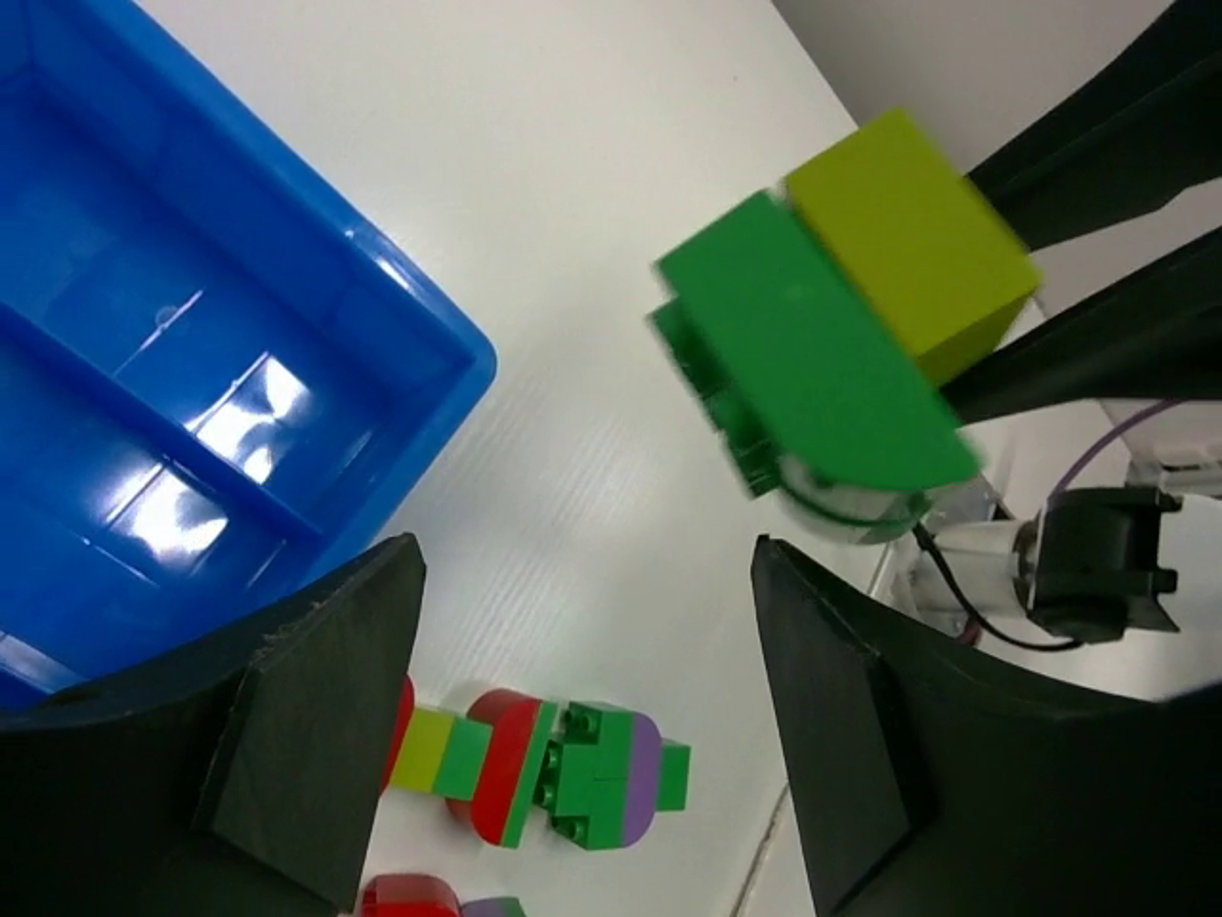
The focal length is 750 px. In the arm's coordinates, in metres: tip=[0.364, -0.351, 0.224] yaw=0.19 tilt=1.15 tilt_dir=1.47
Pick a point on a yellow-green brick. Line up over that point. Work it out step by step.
Yellow-green brick: at (919, 239)
Going straight down, the gripper lands at: (584, 552)
Offset right in the image ≈ 0.005 m
Offset up in the image ≈ 0.035 m
Image right, in the arm's axes = (cos(yaw), sin(yaw)) = (cos(0.19), sin(0.19)) = (0.982, 0.189)
Image up, in the arm's axes = (-sin(yaw), cos(yaw)) = (-0.189, 0.982)
Move = offset right × image right + offset up × image up = 0.005 × (0.982, 0.189) + 0.035 × (-0.189, 0.982) = (-0.002, 0.035) m
New position = tip + move = (0.364, -0.351) + (-0.002, 0.035) = (0.362, -0.316) m
Length of the move = √((-0.002)² + 0.035²) = 0.035 m
Already lined up (within 0.02 m)? 0.035 ≥ 0.02, so no
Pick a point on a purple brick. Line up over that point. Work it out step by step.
Purple brick: at (646, 740)
Going straight down, the gripper lands at: (584, 552)
Offset right in the image ≈ 0.145 m
Offset up in the image ≈ -0.075 m
Image right, in the arm's axes = (cos(yaw), sin(yaw)) = (cos(0.19), sin(0.19)) = (0.982, 0.189)
Image up, in the arm's axes = (-sin(yaw), cos(yaw)) = (-0.189, 0.982)
Move = offset right × image right + offset up × image up = 0.145 × (0.982, 0.189) + (-0.075) × (-0.189, 0.982) = (0.157, -0.046) m
New position = tip + move = (0.364, -0.351) + (0.157, -0.046) = (0.521, -0.397) m
Length of the move = √(0.157² + (-0.046)²) = 0.164 m
Already lined up (within 0.02 m)? 0.164 ≥ 0.02, so no
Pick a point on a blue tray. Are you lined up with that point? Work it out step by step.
Blue tray: at (235, 373)
Going straight down, the gripper lands at: (584, 552)
Offset right in the image ≈ -0.048 m
Offset up in the image ≈ 0.085 m
Image right, in the arm's axes = (cos(yaw), sin(yaw)) = (cos(0.19), sin(0.19)) = (0.982, 0.189)
Image up, in the arm's axes = (-sin(yaw), cos(yaw)) = (-0.189, 0.982)
Move = offset right × image right + offset up × image up = -0.048 × (0.982, 0.189) + 0.085 × (-0.189, 0.982) = (-0.063, 0.074) m
New position = tip + move = (0.364, -0.351) + (-0.063, 0.074) = (0.301, -0.277) m
Length of the move = √((-0.063)² + 0.074²) = 0.097 m
Lined up (within 0.02 m)? 0.097 ≥ 0.02, so no
